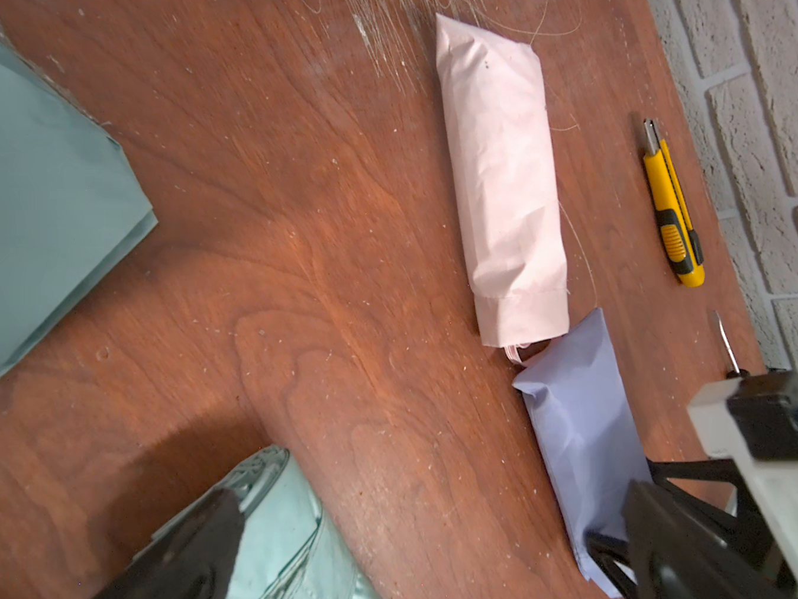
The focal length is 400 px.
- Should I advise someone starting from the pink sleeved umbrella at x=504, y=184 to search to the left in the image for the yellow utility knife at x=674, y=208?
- No
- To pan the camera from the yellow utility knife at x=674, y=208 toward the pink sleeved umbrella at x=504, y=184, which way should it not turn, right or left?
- Right
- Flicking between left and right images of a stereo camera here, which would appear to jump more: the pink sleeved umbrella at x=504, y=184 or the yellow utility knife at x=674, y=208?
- The pink sleeved umbrella
